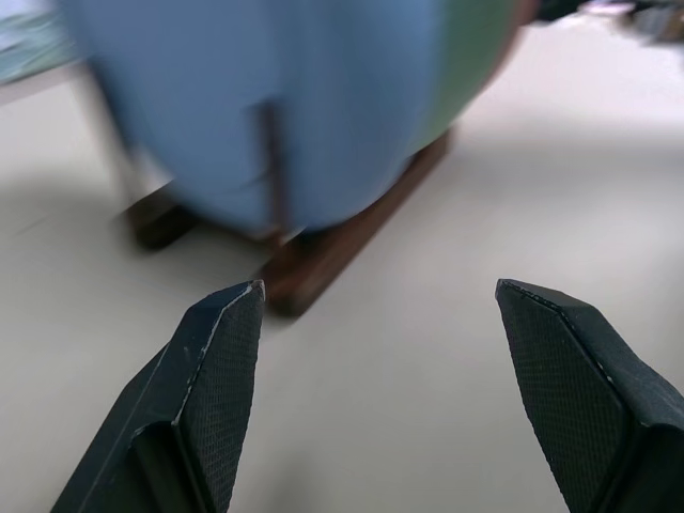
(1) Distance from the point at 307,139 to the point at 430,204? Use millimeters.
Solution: About 129 millimeters
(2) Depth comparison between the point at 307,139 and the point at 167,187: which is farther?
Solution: The point at 167,187
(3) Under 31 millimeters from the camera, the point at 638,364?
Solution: No
